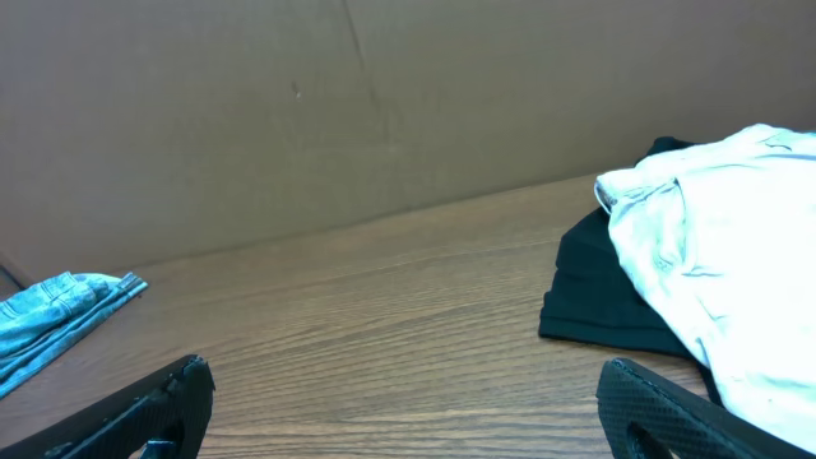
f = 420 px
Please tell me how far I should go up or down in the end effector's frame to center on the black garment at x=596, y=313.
You'd move 13.2 cm down.
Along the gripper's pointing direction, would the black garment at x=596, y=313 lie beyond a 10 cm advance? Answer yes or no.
Yes
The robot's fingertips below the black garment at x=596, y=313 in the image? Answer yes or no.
Yes.
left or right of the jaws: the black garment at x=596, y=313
Right, no doubt.
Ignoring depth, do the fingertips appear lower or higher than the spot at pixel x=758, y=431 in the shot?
In the shot, the fingertips appear higher than the spot at pixel x=758, y=431.
